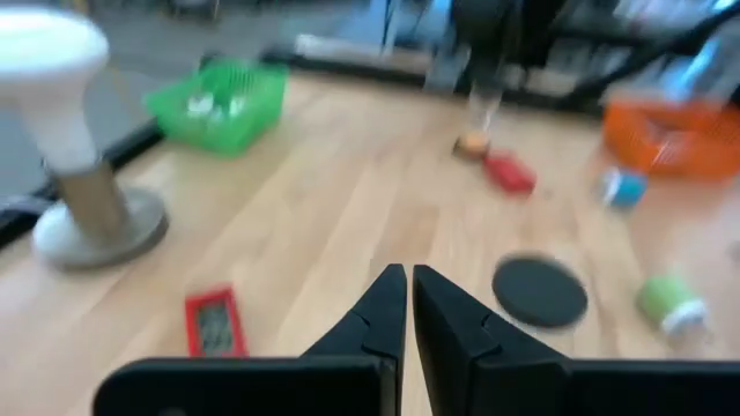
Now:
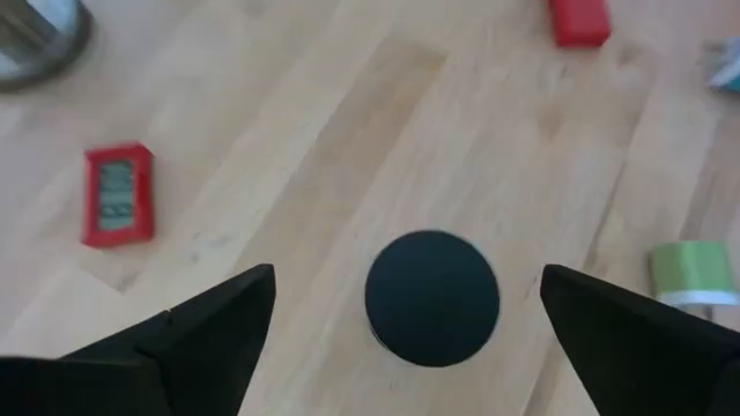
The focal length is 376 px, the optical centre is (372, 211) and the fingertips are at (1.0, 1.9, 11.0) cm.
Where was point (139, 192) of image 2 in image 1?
[235, 321]
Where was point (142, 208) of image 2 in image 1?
[237, 335]
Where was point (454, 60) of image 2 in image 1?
[446, 208]
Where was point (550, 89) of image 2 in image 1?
[514, 217]
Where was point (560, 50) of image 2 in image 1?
[509, 195]
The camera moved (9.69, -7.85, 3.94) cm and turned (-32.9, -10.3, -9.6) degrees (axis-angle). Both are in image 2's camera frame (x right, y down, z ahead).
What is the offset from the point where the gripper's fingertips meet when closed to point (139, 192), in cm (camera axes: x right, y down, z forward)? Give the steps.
In image 1: (235, 321)
Lens distortion: small
With the camera's turn undone = (235, 321) rotated by (32.9, 10.3, 9.6) degrees = (310, 81)
Parallax in x = 310 − 139 = 171 px
Pixels from centre = 310 − 372 = -62 px
Depth = (focal length × move right − pixels from centre × move ahead) ÷ parallax = (376 × 9.69 − (-62) × 3.94) ÷ 171 = (3643.44 − (-244.28)) ÷ 171 = 3887.72 ÷ 171 = 22.7 cm
Right of the camera ≈ -14.3 cm
Down from the camera ≈ -1.2 cm
From the fingertips = (right, down, depth) − fingertips = (-14.3, -1.2, 22.7) − (1.0, 1.9, 11.0) = (-15.3, -3.1, 11.7) cm
Is that point where the fingertips would close? no
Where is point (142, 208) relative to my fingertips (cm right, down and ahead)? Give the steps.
In image 1: (237, 335)
Lens distortion: small
With the camera's turn undone = (237, 335) rotated by (32.9, 10.3, 9.6) degrees = (312, 95)
Parallax in x = 312 − 142 = 170 px
Pixels from centre = 312 − 372 = -60 px
Depth = (focal length × move right − pixels from centre × move ahead) ÷ parallax = (376 × 9.69 − (-60) × 3.94) ÷ 170 = (3643.44 − (-236.4)) ÷ 170 = 3879.84 ÷ 170 = 22.8 cm
Right of the camera ≈ -14.1 cm
Down from the camera ≈ -0.2 cm
From the fingertips = (right, down, depth) − fingertips = (-14.1, -0.2, 22.8) − (1.0, 1.9, 11.0) = (-15.1, -2.1, 11.8) cm
Is that point where the fingertips would close? no
